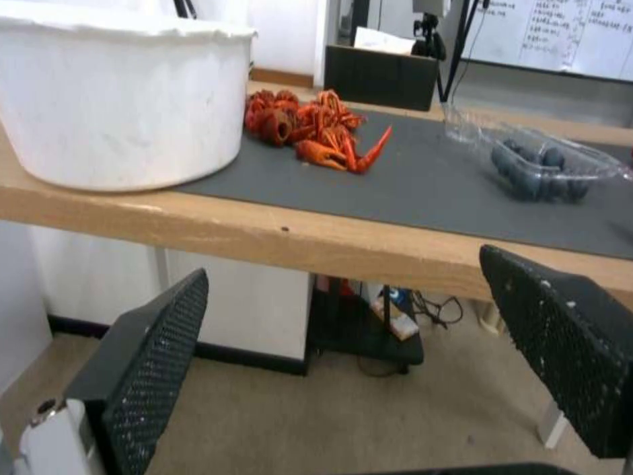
- Depth estimate for the spot at pixel (557, 38), please. Reply in plain English.
- Measured from the camera, the spot at pixel (557, 38) is 220.8 cm away.
- Is the white bowl @ (120, 95) more remote from the camera than the spot at pixel (465, 375)? Reply YES or NO.
- NO
- What's the range from the camera to the spot at pixel (564, 315)? Reply in plain English.
- The spot at pixel (564, 315) appears at a camera distance of 7.9 cm.
- Next: the spot at pixel (14, 279) or the spot at pixel (272, 107), which is closer to the camera? Reply in plain English.
- Looking at the spot at pixel (14, 279) and the spot at pixel (272, 107), what sits nearer the lens is the spot at pixel (272, 107).
- Can you measure the white bowl @ (120, 95) to the spot at pixel (557, 38)? Reply in plain English.
- The vector from the white bowl @ (120, 95) to the spot at pixel (557, 38) has a length of 282.2 cm.
- which is nearer, the spot at pixel (251, 122) or the spot at pixel (15, 85)
Reply in plain English.
- Comparing the spot at pixel (251, 122) and the spot at pixel (15, 85), the smaller distance from the camera belongs to the spot at pixel (15, 85).
- need distance the spot at pixel (15, 85) to the spot at pixel (465, 375)
Reply in plain English.
- The direct distance between the spot at pixel (15, 85) and the spot at pixel (465, 375) works out to 137.0 cm.
